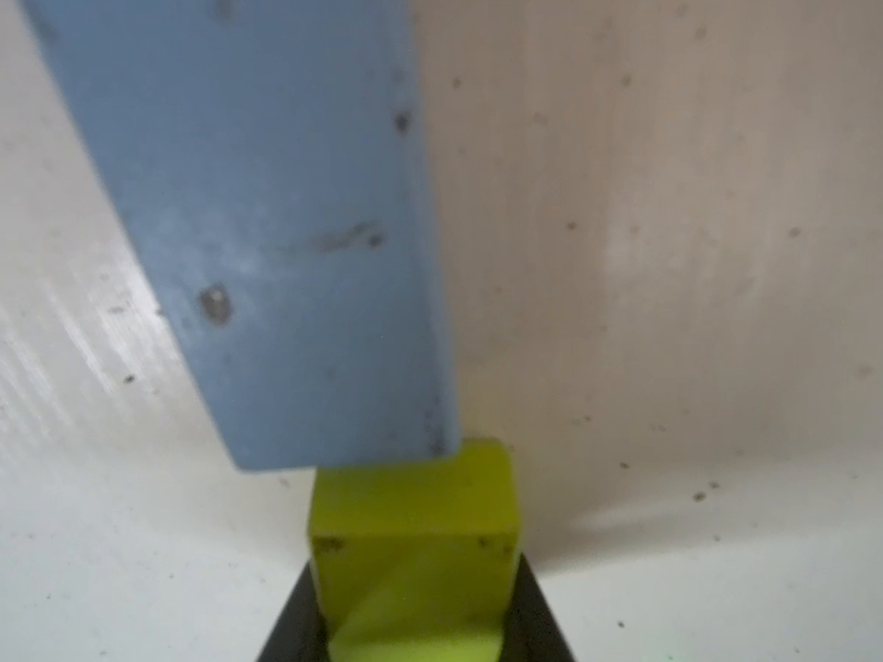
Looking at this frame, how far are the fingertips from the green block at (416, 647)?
About 1.4 centimeters.
